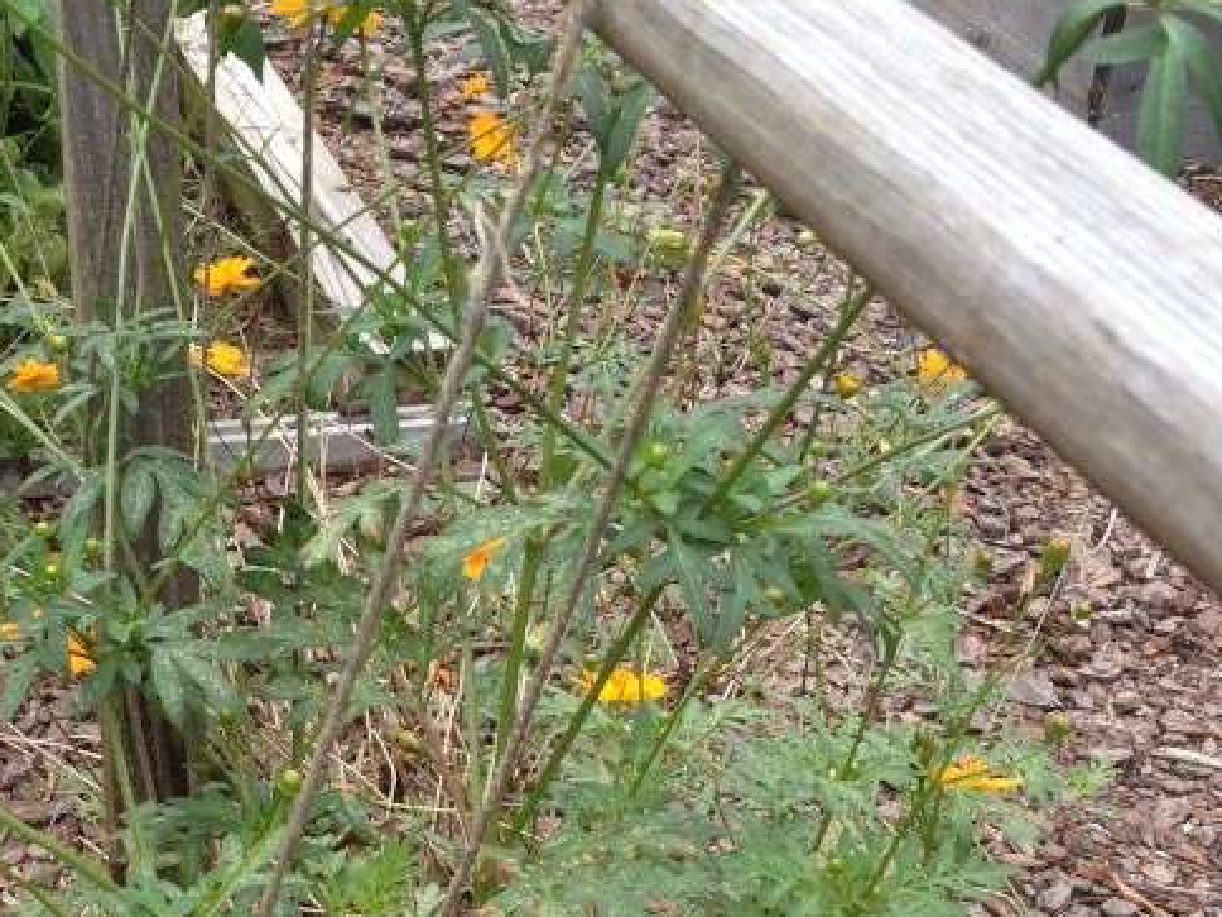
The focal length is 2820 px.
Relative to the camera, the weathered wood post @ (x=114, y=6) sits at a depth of 1.70 m.
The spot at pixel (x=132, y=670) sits 1.65 m from the camera.
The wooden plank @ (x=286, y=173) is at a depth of 2.94 m.
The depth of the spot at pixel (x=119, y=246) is 1.78 m.
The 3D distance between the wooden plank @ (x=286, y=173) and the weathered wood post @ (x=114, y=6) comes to 1.26 m.
